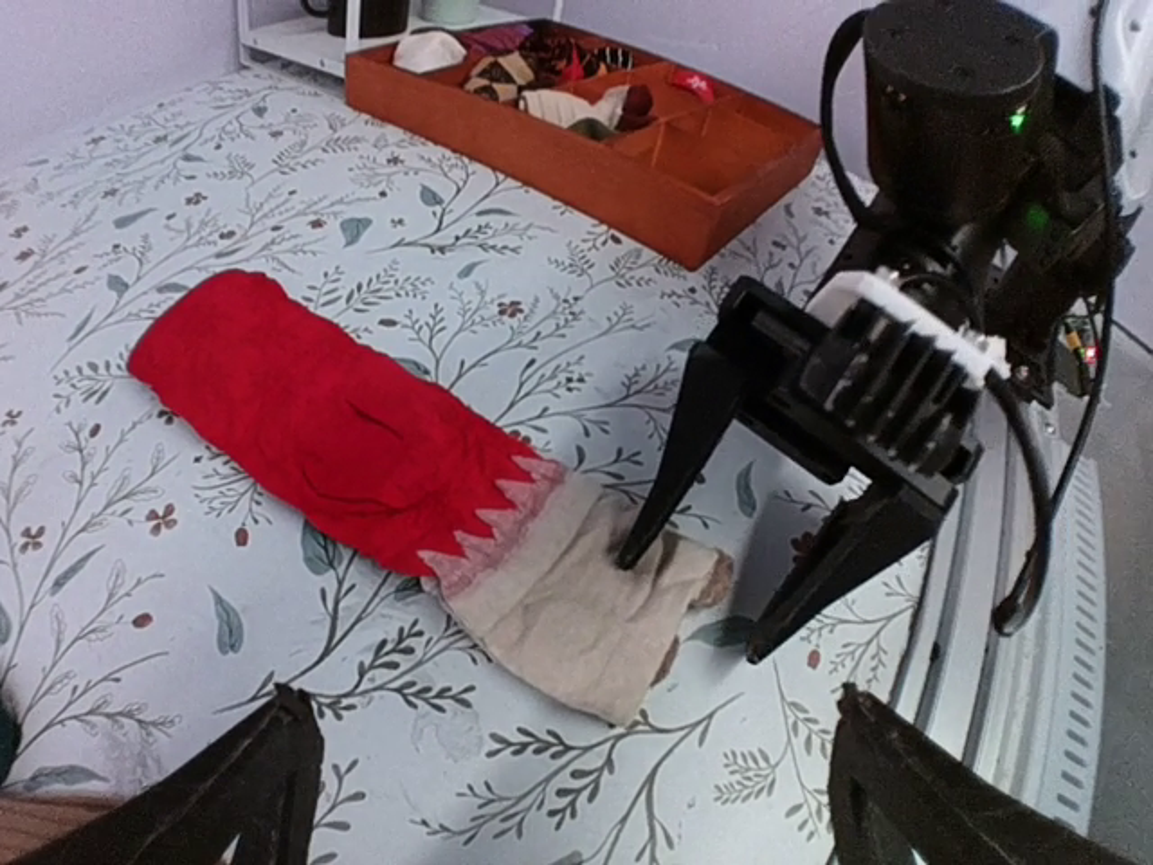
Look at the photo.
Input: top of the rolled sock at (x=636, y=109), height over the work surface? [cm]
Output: Measured up from the work surface, the highest point of the rolled sock at (x=636, y=109) is at 7.0 centimeters.
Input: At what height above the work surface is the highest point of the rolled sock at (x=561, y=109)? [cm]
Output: Measured up from the work surface, the highest point of the rolled sock at (x=561, y=109) is at 6.0 centimeters.
